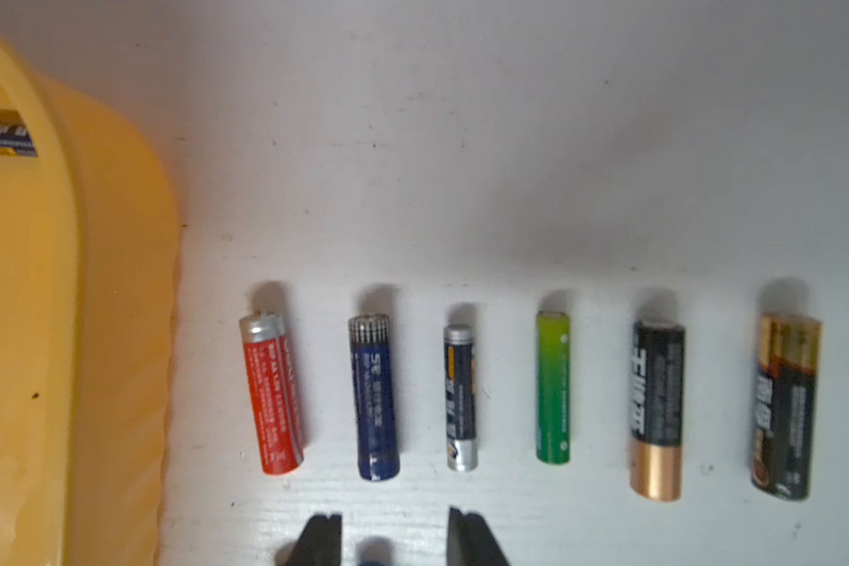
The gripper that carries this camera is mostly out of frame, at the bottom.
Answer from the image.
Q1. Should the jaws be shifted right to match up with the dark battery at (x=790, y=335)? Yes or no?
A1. Yes.

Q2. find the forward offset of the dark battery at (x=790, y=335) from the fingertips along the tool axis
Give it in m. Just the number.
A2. 0.05

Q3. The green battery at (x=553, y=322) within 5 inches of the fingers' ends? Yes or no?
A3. Yes.

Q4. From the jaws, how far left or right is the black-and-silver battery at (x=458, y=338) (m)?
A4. 0.02 to the right

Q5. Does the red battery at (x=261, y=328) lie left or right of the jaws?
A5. left

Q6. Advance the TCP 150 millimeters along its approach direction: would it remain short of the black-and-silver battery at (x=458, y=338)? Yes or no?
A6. No.

